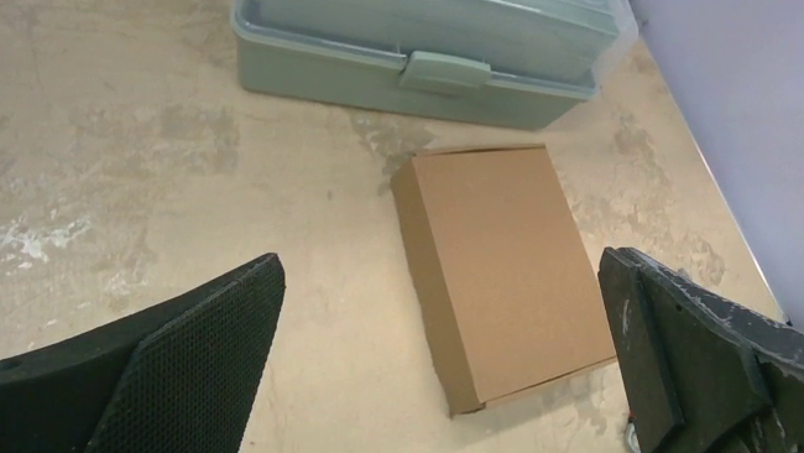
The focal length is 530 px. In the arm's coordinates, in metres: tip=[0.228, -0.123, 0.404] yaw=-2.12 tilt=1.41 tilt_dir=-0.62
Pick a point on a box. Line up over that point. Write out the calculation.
Box: pixel (516, 329)
Where the gripper would land: (278, 418)
Error right in the picture ≈ 0.201 m
Error up in the picture ≈ 0.084 m
Picture right, in the arm's axes = (cos(yaw), sin(yaw)) = (cos(-2.12), sin(-2.12)) = (-0.522, -0.853)
Picture up, in the arm's axes = (-sin(yaw), cos(yaw)) = (0.853, -0.522)
Move = error right × picture right + error up × picture up = 0.201 × (-0.522, -0.853) + 0.084 × (0.853, -0.522) = (-0.033, -0.215) m
New position = tip + move = (0.228, -0.123) + (-0.033, -0.215) = (0.195, -0.338) m
Distance to move = √((-0.033)² + (-0.215)²) = 0.218 m
Lined up before the move (within 0.02 m)? 0.218 ≥ 0.02, so no
